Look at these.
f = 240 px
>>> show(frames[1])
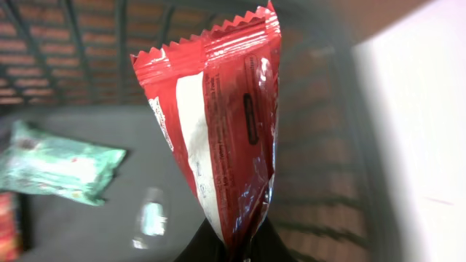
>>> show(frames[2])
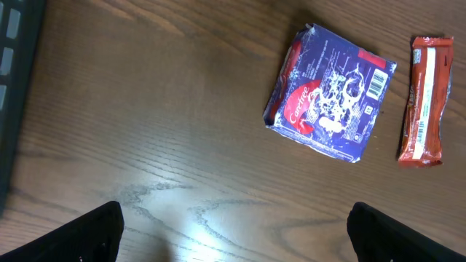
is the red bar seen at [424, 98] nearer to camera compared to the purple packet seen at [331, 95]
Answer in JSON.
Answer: {"answer": false}
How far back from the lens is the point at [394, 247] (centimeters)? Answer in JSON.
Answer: {"answer_cm": 6.7}
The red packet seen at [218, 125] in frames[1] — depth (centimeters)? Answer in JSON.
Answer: {"answer_cm": 7.1}
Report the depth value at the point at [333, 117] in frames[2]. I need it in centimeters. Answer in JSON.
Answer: {"answer_cm": 26.4}
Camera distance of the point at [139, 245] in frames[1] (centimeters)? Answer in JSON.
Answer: {"answer_cm": 33.0}
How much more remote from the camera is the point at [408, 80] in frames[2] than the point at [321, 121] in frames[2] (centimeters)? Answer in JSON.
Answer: {"answer_cm": 7.2}
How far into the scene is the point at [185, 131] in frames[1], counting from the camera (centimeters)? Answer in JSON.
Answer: {"answer_cm": 7.1}
